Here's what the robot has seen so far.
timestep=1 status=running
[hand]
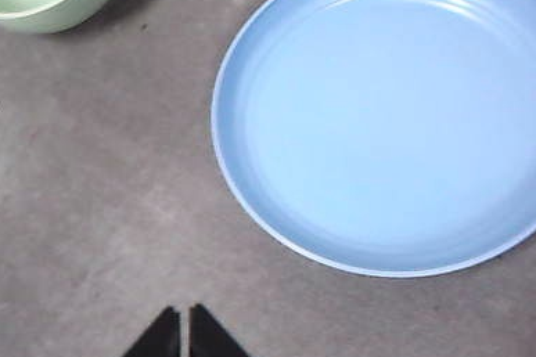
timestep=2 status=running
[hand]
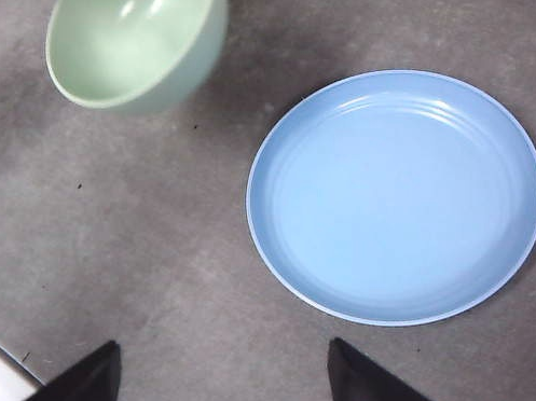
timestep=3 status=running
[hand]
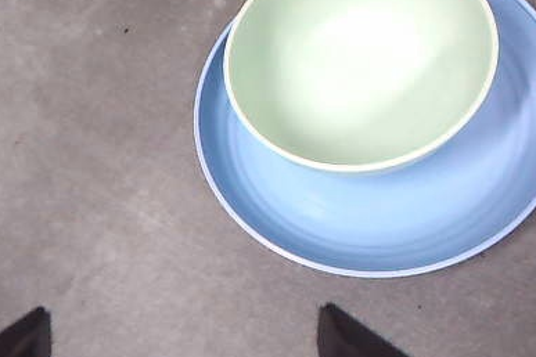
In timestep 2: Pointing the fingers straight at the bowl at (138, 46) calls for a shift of 65 millimeters to the left and 74 millimeters up.
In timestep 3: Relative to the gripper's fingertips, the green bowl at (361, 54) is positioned 112 millimeters to the right, 2 millimeters up and 285 millimeters forward.
